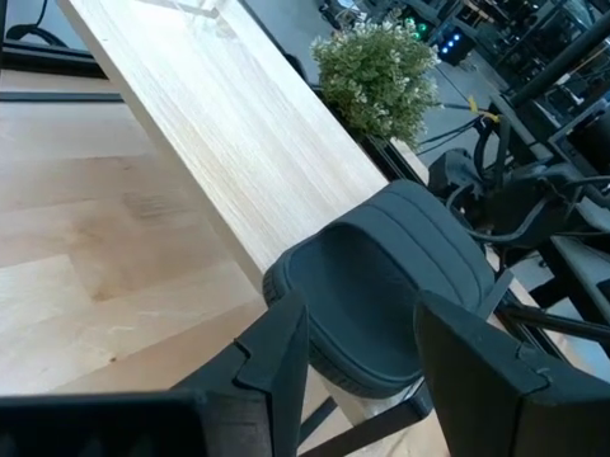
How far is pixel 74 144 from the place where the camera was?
38.8 cm

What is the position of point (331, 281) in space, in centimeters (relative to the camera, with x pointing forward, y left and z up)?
(18.8, -1.2, -2.4)

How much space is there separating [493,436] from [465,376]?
0.011 m

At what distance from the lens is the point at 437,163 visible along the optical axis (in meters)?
0.457

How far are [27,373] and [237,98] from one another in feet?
0.753

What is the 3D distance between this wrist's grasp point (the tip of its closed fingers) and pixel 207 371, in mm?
54

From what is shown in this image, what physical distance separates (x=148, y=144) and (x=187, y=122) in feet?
0.667

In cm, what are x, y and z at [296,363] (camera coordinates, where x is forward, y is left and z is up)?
(8.0, 0.2, -2.6)

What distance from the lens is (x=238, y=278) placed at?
1.314 feet

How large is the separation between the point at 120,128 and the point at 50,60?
0.298 feet

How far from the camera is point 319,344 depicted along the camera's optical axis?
0.557 feet

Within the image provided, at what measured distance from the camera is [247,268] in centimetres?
23.1

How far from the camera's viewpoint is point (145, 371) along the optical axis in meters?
0.300

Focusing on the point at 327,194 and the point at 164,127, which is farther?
the point at 327,194

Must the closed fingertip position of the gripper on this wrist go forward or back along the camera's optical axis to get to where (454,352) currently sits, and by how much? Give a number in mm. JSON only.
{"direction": "back", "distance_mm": 30}

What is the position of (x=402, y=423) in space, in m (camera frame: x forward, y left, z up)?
(0.181, -0.044, -0.087)

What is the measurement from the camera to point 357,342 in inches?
6.91

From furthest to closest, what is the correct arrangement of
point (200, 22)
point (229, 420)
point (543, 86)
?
point (543, 86) → point (200, 22) → point (229, 420)

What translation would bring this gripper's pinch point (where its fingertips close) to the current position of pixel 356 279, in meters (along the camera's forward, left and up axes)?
(0.080, -0.008, -0.004)

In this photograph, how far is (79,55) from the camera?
44.2 centimetres

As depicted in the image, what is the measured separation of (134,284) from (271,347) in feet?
0.972

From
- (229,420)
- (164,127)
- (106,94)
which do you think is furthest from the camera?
(106,94)

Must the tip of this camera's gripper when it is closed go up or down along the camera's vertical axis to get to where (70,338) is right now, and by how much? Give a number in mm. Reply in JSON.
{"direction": "down", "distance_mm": 55}

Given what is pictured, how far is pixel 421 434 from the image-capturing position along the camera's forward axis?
0.408 meters

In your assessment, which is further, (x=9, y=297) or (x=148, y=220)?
(x=148, y=220)

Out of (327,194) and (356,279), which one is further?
(327,194)

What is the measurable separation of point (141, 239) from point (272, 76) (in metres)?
0.183
